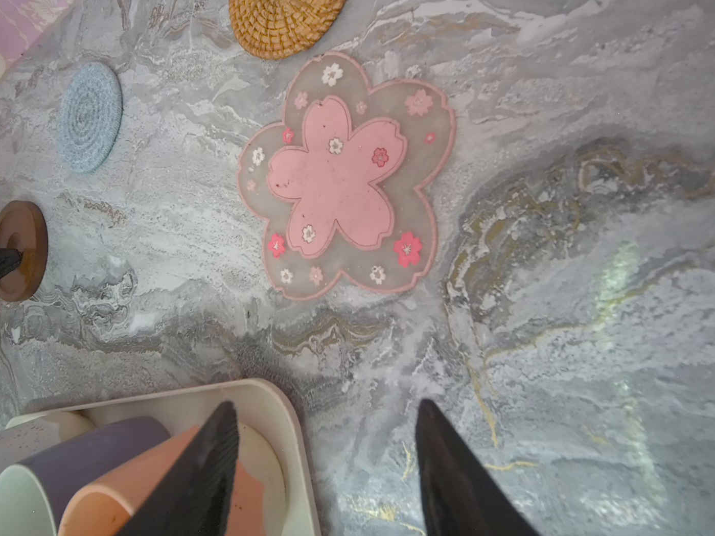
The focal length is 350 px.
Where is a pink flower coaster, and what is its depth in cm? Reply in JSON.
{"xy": [335, 174], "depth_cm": 22.3}
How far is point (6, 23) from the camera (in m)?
0.430
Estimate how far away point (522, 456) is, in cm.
16.9
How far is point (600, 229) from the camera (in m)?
0.161
